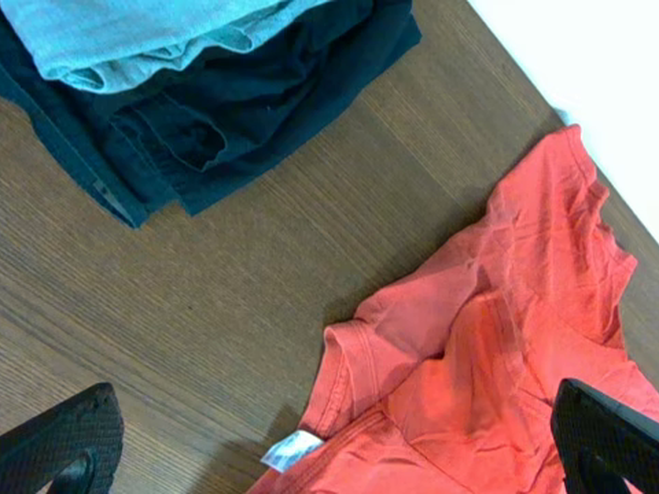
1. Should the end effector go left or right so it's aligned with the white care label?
left
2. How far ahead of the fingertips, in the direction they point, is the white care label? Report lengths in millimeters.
154 millimeters
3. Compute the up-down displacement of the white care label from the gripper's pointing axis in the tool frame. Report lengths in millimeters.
195 millimeters down
